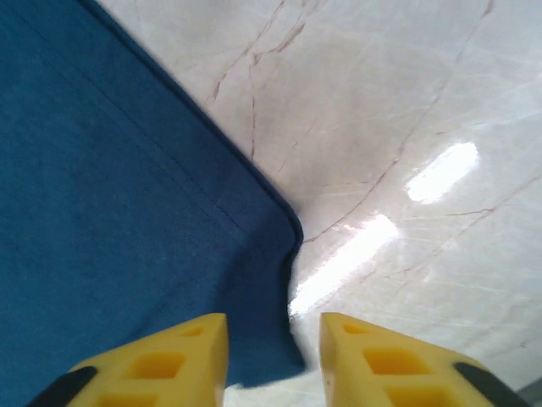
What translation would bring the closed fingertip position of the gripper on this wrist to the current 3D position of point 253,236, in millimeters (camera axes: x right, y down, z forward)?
(-7, -22, 45)

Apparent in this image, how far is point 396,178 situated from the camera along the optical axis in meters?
0.121

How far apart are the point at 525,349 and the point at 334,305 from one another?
8.1 centimetres

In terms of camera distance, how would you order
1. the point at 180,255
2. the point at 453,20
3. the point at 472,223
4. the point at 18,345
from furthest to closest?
1. the point at 18,345
2. the point at 180,255
3. the point at 472,223
4. the point at 453,20

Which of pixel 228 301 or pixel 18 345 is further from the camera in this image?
pixel 18 345

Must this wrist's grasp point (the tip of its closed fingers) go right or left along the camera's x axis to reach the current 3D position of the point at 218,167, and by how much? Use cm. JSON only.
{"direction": "left", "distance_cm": 2.0}

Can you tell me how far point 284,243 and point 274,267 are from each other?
12 millimetres

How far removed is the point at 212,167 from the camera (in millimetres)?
130

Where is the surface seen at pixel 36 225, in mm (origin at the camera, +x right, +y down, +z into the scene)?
(-105, 9, 150)

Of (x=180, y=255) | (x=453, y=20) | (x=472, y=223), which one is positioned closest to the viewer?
(x=453, y=20)

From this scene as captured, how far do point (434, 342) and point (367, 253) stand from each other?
53mm

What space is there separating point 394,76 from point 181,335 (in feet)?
0.332

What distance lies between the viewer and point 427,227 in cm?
12.6

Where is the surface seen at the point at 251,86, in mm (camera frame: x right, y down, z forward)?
(-5, -42, 117)

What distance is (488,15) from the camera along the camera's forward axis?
10.1cm

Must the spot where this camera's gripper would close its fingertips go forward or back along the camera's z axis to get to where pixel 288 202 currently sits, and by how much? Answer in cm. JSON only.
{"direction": "forward", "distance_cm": 3.7}

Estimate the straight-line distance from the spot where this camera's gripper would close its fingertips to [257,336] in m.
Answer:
0.067

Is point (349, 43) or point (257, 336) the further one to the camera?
point (257, 336)

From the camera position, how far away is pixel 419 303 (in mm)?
137

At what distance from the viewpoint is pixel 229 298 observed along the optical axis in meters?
0.150

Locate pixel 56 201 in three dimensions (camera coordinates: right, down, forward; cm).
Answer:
(-9.2, -0.1, 14.5)

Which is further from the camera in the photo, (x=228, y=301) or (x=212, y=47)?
(x=228, y=301)

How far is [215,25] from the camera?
0.112 metres

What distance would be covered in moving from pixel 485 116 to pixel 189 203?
4.41 inches

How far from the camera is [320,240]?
13.4cm

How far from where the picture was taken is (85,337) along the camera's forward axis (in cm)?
16.8
